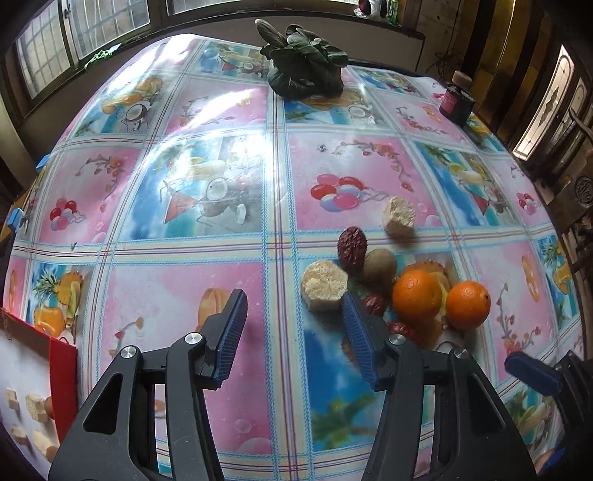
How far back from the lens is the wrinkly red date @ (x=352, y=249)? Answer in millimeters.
138 millimeters
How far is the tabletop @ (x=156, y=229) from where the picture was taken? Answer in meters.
0.158 meters
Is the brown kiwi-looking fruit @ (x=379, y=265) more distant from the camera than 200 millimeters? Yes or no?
No
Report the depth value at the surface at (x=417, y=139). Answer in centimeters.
23.3 centimeters
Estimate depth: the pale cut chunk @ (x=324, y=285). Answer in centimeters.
12.4 centimeters
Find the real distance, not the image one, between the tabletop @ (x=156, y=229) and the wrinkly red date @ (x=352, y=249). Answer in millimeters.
148 millimeters
